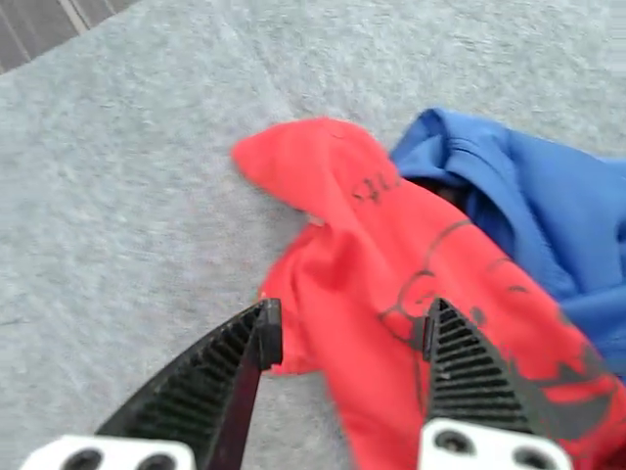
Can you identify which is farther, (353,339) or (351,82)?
(351,82)

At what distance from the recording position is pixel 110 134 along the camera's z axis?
0.304 m

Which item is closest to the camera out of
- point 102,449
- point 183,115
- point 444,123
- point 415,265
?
point 102,449

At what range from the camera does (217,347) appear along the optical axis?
107 millimetres

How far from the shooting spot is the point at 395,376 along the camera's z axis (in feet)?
0.743

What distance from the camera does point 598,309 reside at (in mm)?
205

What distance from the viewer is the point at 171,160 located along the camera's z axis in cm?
30.3

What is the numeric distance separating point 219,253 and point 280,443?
12.3cm

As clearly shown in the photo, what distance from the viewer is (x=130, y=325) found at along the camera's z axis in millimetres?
282

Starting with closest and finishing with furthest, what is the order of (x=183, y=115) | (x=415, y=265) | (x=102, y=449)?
(x=102, y=449) < (x=415, y=265) < (x=183, y=115)

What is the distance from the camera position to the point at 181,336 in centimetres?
28.1

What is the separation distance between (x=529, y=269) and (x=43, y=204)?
0.294 meters

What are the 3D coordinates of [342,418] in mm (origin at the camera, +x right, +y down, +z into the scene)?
(24, 109, 260)

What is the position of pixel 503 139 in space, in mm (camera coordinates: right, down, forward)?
(113, -52, 251)

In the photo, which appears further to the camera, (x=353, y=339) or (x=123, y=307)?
(x=123, y=307)

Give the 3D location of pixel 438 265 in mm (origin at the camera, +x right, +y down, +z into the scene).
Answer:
(66, 17, 215)

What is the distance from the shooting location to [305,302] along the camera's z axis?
24.3 centimetres

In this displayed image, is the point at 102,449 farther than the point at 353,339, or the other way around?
the point at 353,339

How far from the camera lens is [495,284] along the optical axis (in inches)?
8.15

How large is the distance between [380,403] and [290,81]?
21.8cm

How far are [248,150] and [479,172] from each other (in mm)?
144

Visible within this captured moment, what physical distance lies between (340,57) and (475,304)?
20.0 centimetres

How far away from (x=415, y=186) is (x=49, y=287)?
0.236m
